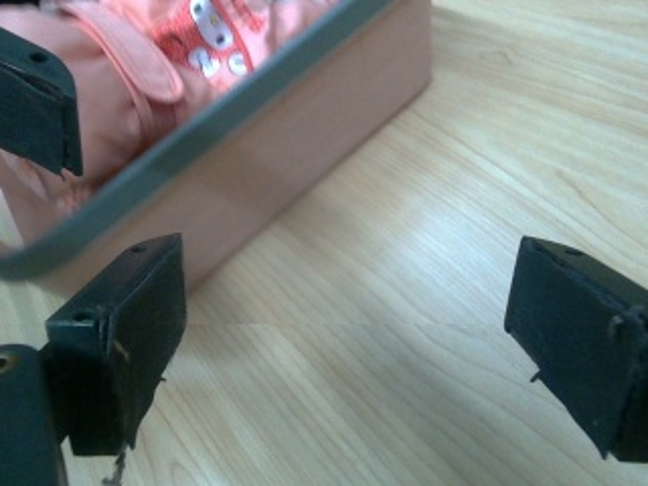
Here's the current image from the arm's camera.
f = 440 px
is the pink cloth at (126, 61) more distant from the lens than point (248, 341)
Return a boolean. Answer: false
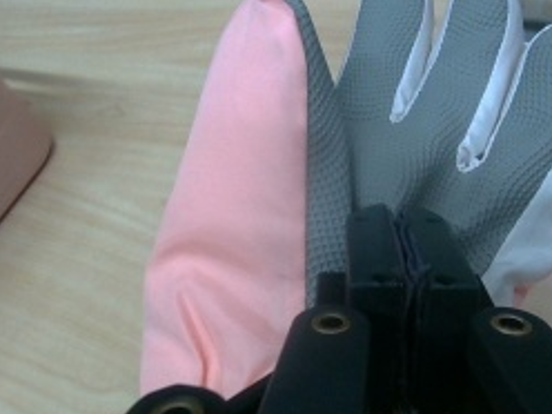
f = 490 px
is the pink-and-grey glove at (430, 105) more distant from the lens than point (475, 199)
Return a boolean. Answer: true
